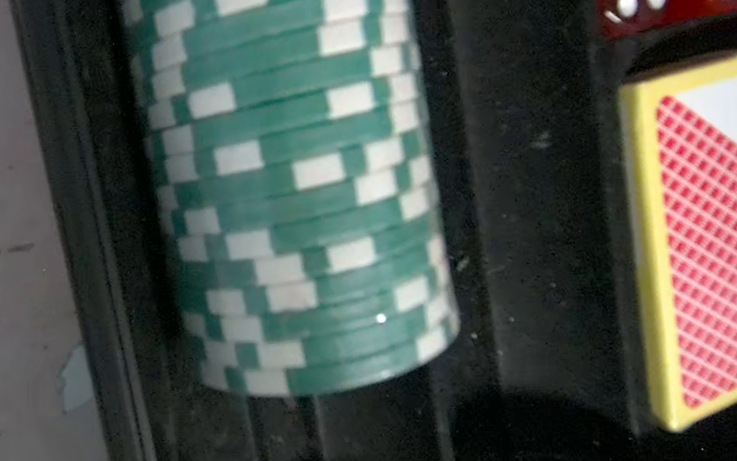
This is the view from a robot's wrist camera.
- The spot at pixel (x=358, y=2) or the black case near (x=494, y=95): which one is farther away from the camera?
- The black case near (x=494, y=95) sits farther back.
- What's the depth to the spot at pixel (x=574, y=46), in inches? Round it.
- 5 inches from the camera.
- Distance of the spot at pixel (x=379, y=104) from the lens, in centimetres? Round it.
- It's 8 centimetres away.
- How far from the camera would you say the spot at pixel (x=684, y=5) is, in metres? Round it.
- Depth: 0.15 metres.
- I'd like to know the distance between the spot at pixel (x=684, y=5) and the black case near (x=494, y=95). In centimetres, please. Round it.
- My estimate is 5 centimetres.
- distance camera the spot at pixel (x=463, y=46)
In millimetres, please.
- Roughly 130 millimetres from the viewpoint.
